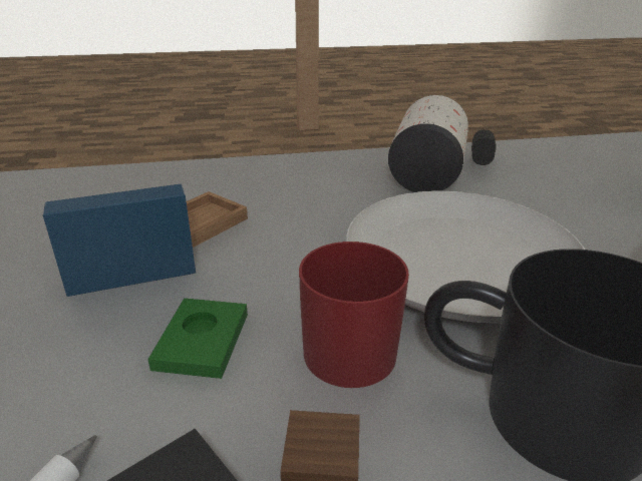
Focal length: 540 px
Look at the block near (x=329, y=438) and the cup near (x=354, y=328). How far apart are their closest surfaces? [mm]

48

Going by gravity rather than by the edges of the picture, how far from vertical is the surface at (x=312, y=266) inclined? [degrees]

1

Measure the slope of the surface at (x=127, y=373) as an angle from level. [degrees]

0

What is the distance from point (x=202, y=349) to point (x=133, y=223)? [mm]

112

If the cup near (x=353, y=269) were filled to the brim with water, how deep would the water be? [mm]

60

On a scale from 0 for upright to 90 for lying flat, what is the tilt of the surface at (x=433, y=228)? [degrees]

90

